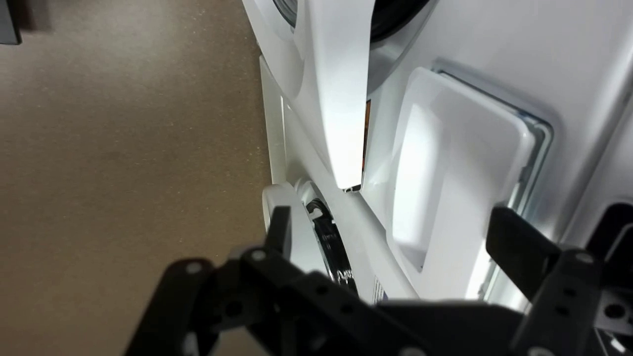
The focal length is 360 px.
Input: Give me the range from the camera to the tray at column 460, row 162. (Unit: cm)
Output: 17.3 centimetres
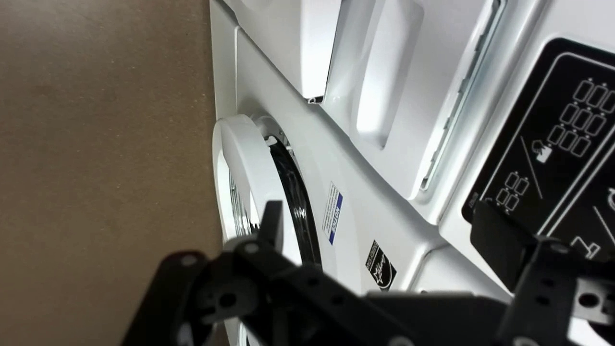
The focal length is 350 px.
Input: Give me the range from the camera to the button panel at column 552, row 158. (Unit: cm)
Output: 16.3 centimetres
